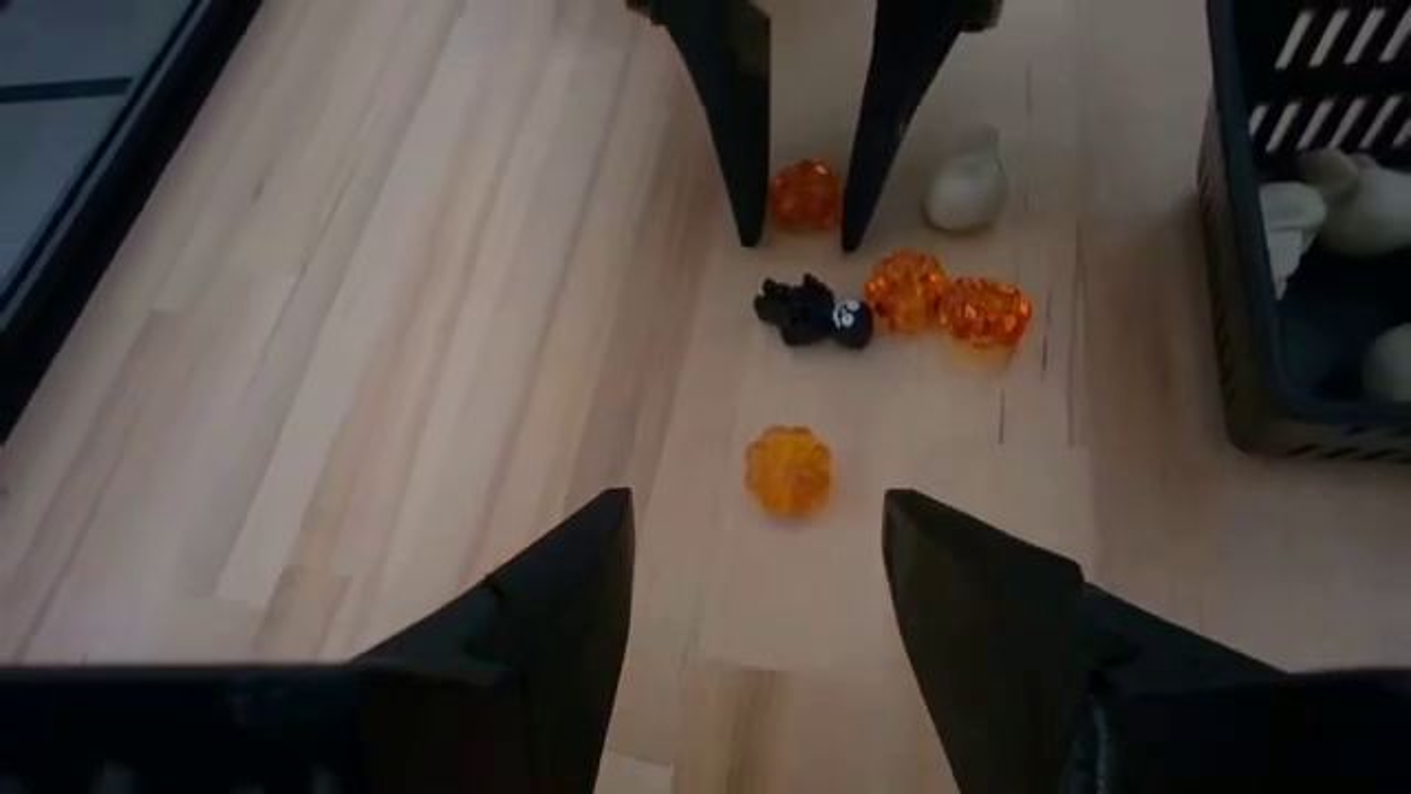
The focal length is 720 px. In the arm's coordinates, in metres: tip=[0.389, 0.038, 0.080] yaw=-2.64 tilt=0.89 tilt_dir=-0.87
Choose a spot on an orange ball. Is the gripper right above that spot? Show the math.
Orange ball: at (785, 455)
Spot straight below the gripper: (829, 635)
Gap right in the image ≈ -0.007 m
Gap up in the image ≈ 0.044 m
Image right, in the arm's axes = (cos(yaw), sin(yaw)) = (cos(-2.64), sin(-2.64)) = (-0.877, -0.481)
Image up, in the arm's axes = (-sin(yaw), cos(yaw)) = (0.481, -0.877)
Move = gap right * image right + gap up * image up = -0.007 * (-0.877, -0.481) + 0.044 * (0.481, -0.877) = (0.027, -0.035) m
Target = tip + move = (0.389, 0.038) + (0.027, -0.035) = (0.416, 0.003) m
Length of the move = sqrt(0.027^2 + (-0.035)^2) = 0.044 m
Lined up (within 0.02 m)? 0.044 >= 0.02, so no
